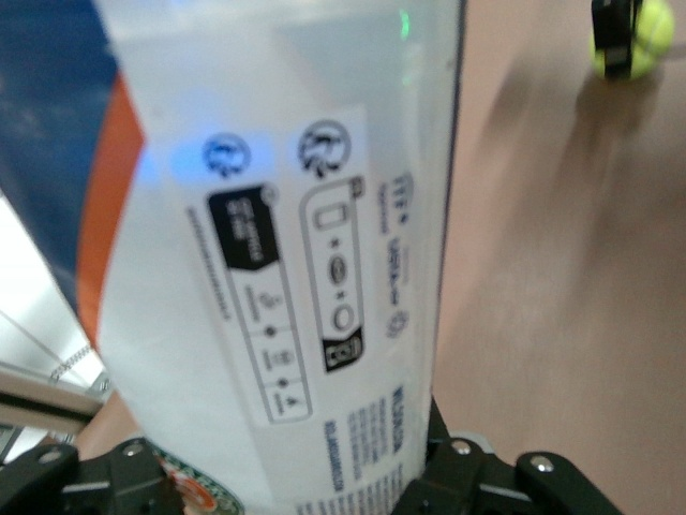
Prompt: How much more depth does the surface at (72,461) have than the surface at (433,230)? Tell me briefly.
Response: Approximately 32mm.

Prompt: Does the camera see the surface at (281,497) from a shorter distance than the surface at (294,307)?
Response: no

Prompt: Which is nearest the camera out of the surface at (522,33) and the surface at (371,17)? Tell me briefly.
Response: Pretty sure it's the surface at (371,17).

